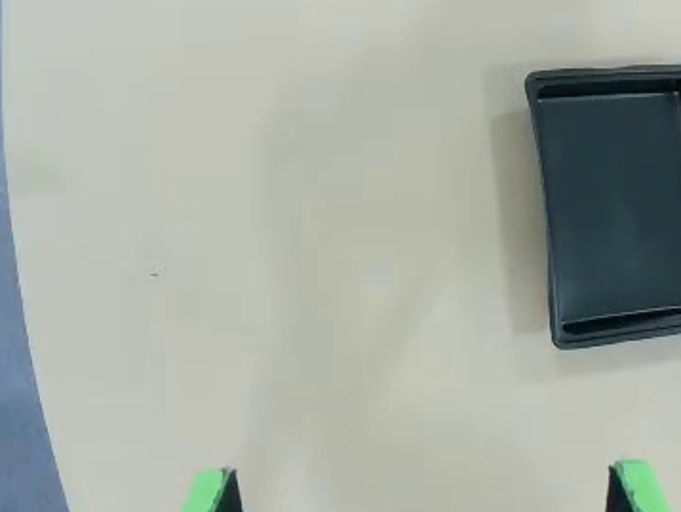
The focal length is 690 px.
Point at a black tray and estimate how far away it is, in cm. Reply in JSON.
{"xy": [638, 250], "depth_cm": 48.8}
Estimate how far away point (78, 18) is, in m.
0.451
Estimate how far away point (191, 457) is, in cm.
47.0
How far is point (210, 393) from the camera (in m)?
0.470
